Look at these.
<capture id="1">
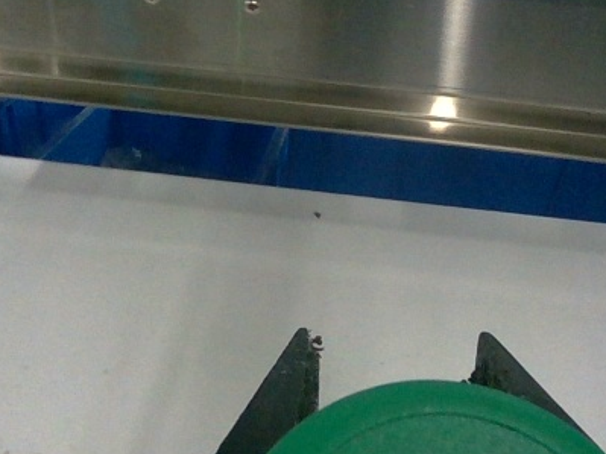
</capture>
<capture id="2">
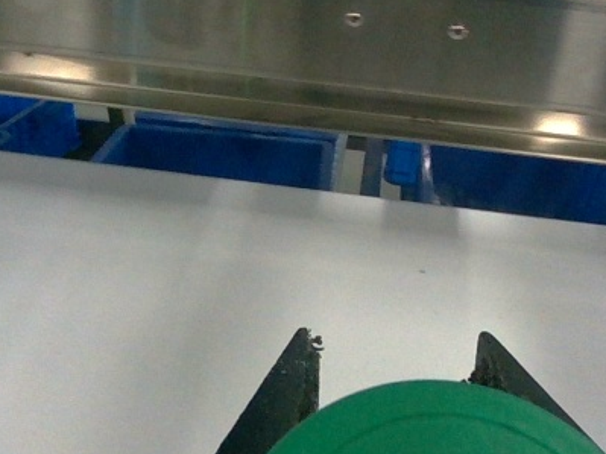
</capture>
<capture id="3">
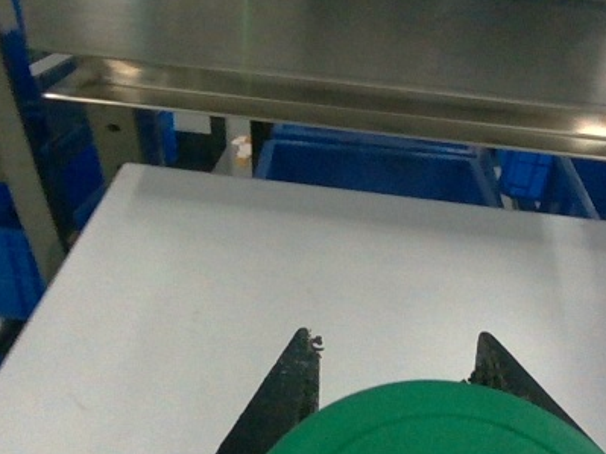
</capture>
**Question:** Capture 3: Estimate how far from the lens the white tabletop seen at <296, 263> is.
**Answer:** Estimated at 0.412 metres.

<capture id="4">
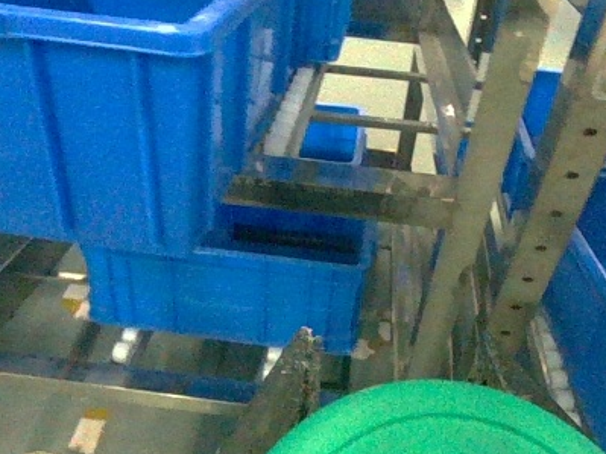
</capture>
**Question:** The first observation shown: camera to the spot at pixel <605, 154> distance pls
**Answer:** Its depth is about 0.367 metres.

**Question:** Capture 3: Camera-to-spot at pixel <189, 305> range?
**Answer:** Approximately 0.384 metres.

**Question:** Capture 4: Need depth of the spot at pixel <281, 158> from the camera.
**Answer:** Maybe 0.616 metres.

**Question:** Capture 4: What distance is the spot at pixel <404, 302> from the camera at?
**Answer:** 1.052 metres or so.

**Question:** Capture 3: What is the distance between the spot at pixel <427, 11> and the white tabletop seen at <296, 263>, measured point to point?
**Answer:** It's about 0.180 metres.

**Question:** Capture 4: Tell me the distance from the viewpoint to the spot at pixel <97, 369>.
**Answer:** It's roughly 0.894 metres from the lens.

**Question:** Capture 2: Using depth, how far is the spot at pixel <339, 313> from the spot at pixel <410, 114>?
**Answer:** It's about 0.128 metres.

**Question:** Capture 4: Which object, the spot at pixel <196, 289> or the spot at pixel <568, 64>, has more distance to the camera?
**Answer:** The spot at pixel <196, 289> is further.

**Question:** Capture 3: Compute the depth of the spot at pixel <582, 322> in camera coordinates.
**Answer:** The camera is 0.382 metres from the spot at pixel <582, 322>.

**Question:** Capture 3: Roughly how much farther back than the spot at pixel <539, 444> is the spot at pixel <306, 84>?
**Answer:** Looks like 0.308 metres.

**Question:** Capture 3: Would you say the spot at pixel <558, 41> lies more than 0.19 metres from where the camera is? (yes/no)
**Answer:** yes

